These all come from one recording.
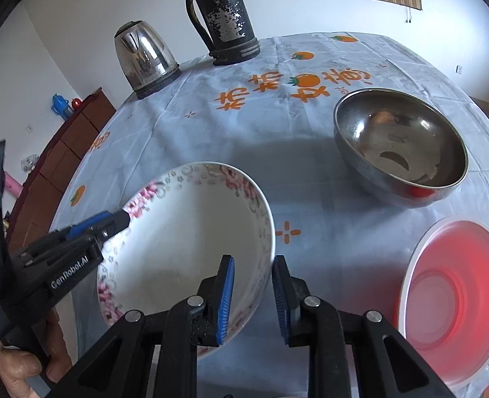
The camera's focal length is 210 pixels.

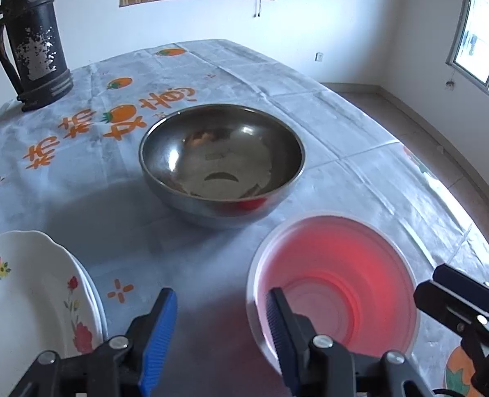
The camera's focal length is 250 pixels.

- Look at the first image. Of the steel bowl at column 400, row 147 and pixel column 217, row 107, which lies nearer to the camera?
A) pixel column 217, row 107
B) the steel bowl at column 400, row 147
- B
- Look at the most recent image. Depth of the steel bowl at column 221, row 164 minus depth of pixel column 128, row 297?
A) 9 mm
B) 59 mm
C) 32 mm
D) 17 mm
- B
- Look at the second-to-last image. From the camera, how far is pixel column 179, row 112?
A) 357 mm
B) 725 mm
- A
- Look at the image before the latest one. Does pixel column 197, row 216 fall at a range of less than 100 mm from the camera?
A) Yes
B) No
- B
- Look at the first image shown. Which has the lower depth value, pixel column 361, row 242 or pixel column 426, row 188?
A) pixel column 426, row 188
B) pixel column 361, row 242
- A
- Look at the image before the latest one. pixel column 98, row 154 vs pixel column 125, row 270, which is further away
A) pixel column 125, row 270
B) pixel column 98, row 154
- B
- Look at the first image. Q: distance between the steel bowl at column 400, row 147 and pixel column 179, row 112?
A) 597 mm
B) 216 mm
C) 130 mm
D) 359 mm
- D
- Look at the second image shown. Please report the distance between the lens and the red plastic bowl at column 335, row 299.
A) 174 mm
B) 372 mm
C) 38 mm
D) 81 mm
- A
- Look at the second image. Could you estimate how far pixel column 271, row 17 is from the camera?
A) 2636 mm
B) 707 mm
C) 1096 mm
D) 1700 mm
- D
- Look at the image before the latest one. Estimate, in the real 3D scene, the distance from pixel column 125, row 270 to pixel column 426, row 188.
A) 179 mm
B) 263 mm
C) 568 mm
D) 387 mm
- B
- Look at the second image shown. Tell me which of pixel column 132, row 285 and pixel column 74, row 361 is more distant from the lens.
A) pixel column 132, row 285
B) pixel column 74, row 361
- A
